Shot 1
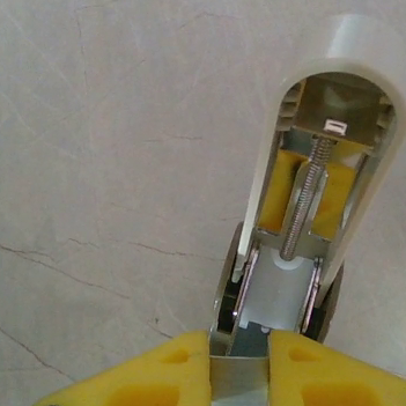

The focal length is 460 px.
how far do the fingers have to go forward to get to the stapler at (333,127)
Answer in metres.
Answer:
0.006
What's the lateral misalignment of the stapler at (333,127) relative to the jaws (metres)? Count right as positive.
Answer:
+0.016
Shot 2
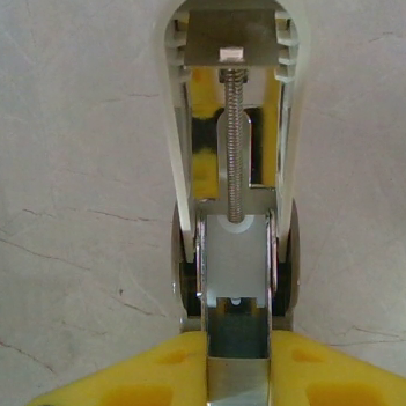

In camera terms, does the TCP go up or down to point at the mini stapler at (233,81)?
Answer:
up
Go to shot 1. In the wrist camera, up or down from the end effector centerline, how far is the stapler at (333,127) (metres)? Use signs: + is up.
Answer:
+0.047
